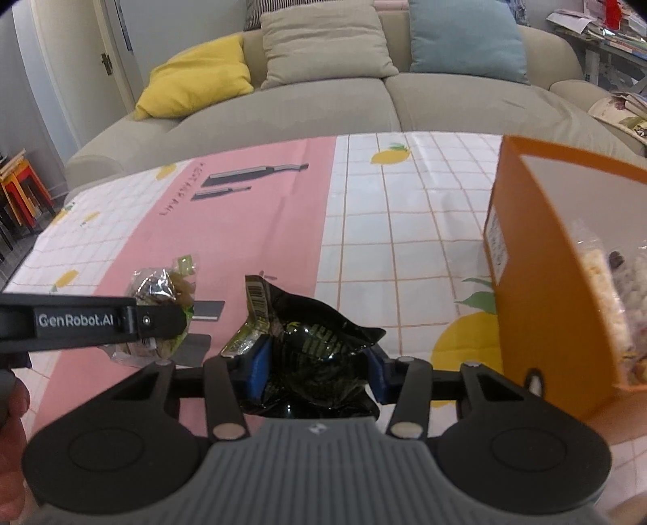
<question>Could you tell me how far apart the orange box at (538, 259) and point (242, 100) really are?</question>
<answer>About 92.9 cm</answer>
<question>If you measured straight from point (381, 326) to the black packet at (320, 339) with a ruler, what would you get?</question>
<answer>About 11.3 cm</answer>
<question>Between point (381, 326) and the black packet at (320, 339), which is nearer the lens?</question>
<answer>The black packet at (320, 339)</answer>
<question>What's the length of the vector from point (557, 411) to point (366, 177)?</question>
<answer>About 37.5 cm</answer>
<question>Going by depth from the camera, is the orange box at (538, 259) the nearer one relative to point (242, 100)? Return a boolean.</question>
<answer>True</answer>
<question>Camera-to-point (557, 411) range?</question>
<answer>About 5.1 cm</answer>
